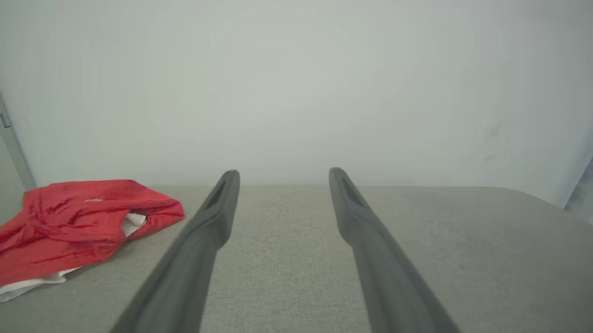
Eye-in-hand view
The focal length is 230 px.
depth reading for the garment @ (78,221)	267mm
estimated depth of the spot at (227,17)	517mm
closest between the spot at (59,265) and the spot at (82,57)	the spot at (59,265)
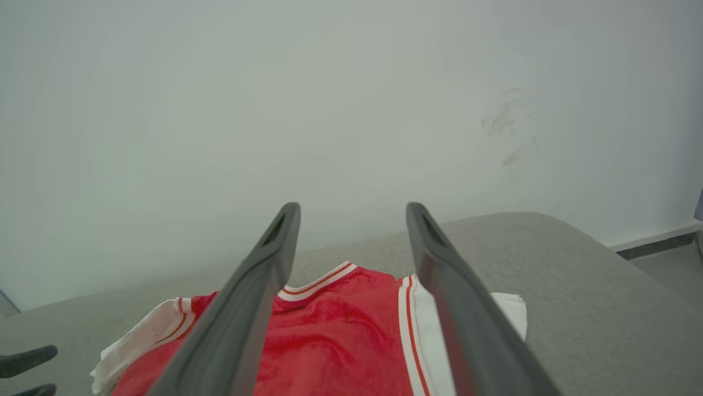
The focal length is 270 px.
depth reading for the spot at (423,177)	593mm
estimated depth of the garment @ (340,330)	262mm
closest between the spot at (179,207) and the spot at (308,26)	the spot at (308,26)
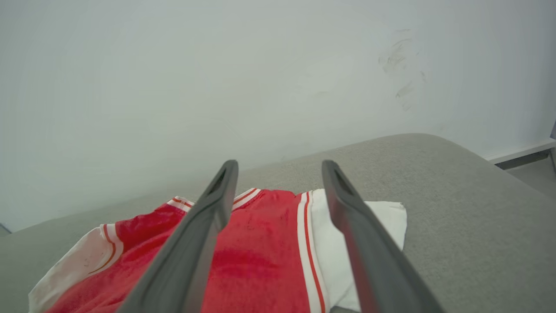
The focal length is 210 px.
depth reading for the smooth pale wall @ (261,65)	503mm
estimated depth of the spot at (339,288)	194mm
closest between the spot at (202,66) and the spot at (212,169)	the spot at (202,66)
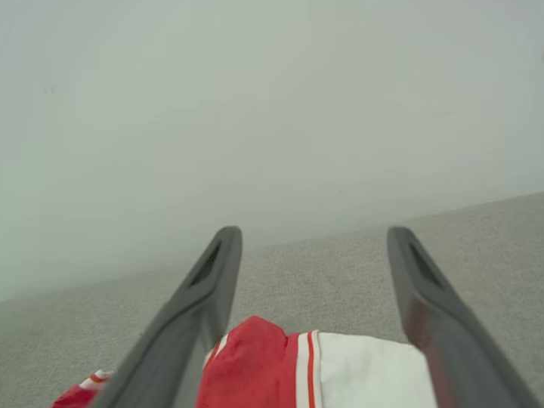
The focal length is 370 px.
depth reading for the spot at (477,273)	302mm
estimated depth of the wall @ (281,99)	542mm
closest between the spot at (114,103) and the spot at (10,403)	the spot at (10,403)
